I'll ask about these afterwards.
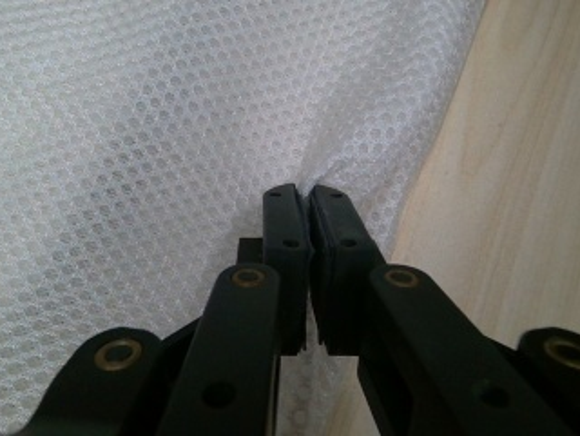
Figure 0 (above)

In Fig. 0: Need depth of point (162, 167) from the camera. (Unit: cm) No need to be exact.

approximately 12 centimetres

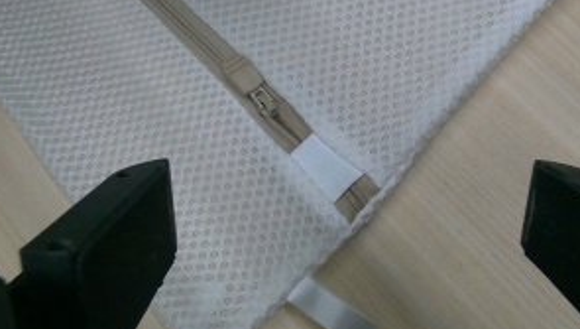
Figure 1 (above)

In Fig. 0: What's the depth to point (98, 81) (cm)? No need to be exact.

approximately 12 centimetres

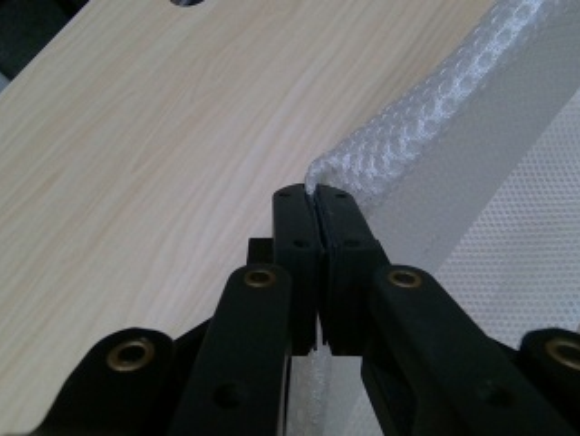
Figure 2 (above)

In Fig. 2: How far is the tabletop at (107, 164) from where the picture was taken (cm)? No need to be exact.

approximately 31 centimetres

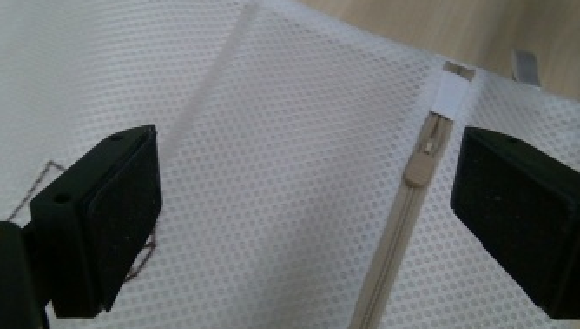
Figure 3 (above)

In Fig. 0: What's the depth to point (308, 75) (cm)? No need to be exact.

approximately 13 centimetres

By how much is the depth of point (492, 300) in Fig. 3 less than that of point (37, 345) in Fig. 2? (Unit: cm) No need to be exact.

10 centimetres

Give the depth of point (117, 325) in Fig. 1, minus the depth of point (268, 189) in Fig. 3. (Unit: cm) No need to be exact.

-10 centimetres

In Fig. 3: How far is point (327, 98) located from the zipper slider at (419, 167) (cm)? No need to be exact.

approximately 6 centimetres

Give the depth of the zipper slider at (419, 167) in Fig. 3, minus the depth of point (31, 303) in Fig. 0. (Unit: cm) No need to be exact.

8 centimetres

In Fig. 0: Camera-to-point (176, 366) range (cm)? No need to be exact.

approximately 7 centimetres

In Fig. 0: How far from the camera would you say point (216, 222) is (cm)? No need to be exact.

approximately 11 centimetres

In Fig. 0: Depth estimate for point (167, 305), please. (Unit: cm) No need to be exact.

approximately 10 centimetres

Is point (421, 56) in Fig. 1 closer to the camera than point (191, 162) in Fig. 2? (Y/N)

Y

